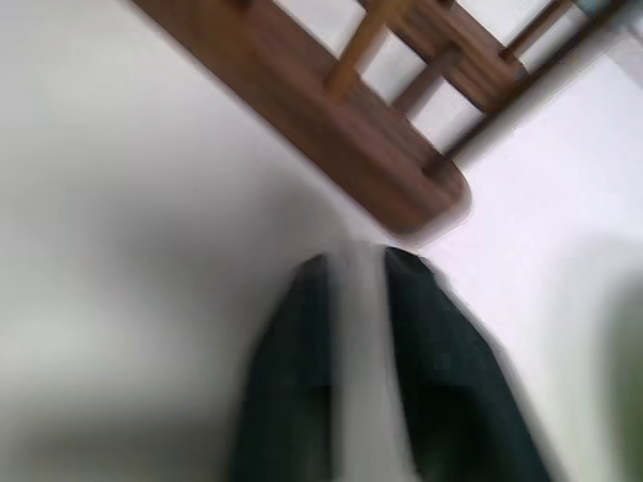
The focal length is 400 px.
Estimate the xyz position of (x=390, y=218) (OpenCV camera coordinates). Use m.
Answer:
(0.021, -0.006, 0.113)

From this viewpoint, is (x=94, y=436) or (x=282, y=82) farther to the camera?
(x=282, y=82)

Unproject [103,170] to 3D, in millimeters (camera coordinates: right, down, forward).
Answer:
(-50, -16, 93)

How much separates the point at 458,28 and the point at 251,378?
14.8 cm

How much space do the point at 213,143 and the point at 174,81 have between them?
22mm

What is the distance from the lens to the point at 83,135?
0.310 ft

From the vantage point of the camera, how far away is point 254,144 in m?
0.12

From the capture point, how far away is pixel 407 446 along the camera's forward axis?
7.4 cm

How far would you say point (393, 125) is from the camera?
0.11 m

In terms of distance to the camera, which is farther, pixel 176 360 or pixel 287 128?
pixel 287 128

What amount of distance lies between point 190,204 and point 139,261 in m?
0.02

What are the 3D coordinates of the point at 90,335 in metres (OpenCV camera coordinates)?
(-0.044, 0.019, 0.077)

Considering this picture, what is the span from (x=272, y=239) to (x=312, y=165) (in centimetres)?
2.7

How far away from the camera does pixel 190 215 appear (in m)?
0.10

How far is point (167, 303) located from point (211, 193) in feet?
0.10

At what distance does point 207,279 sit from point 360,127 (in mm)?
55

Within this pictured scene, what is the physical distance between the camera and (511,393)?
0.06 m

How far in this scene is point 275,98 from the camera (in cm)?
10.7

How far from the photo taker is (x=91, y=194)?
89mm

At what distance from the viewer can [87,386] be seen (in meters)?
0.07
